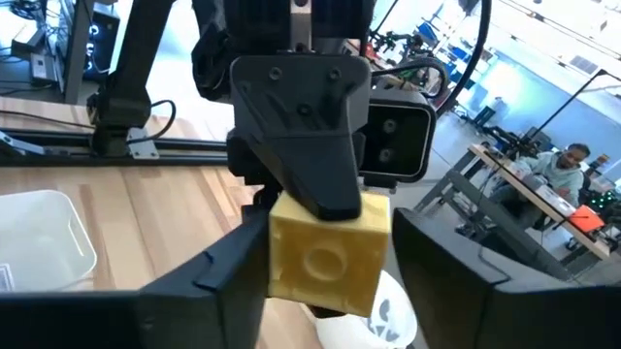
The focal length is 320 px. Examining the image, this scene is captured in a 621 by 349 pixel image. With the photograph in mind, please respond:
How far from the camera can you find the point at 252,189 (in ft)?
2.490

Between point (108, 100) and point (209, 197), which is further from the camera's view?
point (209, 197)

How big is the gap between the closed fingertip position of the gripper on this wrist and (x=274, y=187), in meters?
0.071

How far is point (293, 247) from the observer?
88 millimetres

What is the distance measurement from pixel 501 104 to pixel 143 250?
5.051 meters

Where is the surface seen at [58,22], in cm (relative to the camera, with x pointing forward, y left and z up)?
(173.5, 138.6, 83.3)

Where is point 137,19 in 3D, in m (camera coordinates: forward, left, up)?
(0.450, 0.247, 0.220)

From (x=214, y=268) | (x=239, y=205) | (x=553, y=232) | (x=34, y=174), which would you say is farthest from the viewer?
(x=553, y=232)

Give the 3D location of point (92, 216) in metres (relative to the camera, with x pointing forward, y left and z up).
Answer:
(0.501, 0.346, -0.069)

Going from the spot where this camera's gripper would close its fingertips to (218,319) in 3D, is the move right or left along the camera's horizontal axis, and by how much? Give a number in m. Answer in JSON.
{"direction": "left", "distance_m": 0.027}

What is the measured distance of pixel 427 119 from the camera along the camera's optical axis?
180 millimetres

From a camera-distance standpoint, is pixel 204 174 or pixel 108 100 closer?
pixel 108 100

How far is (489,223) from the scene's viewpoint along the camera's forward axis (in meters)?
2.494

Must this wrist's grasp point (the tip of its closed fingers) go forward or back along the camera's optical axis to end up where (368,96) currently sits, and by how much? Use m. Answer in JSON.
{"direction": "forward", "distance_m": 0.027}

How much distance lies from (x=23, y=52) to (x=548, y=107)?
5.149m

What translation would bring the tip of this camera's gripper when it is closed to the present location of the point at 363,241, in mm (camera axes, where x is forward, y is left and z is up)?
(-26, -3, 1)

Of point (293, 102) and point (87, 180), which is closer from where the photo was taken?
point (293, 102)

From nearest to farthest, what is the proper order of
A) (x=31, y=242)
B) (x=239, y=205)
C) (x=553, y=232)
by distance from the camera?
(x=31, y=242) → (x=239, y=205) → (x=553, y=232)

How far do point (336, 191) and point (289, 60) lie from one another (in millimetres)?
65

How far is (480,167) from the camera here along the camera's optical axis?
2588mm

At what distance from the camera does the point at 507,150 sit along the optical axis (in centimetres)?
264.8

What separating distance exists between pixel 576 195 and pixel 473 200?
0.697 meters

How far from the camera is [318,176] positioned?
9.1 cm

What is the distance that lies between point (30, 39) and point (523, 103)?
16.690 ft

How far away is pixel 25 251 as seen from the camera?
401 millimetres

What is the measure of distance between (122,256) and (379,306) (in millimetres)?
445

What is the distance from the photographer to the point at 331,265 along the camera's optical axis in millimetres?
88
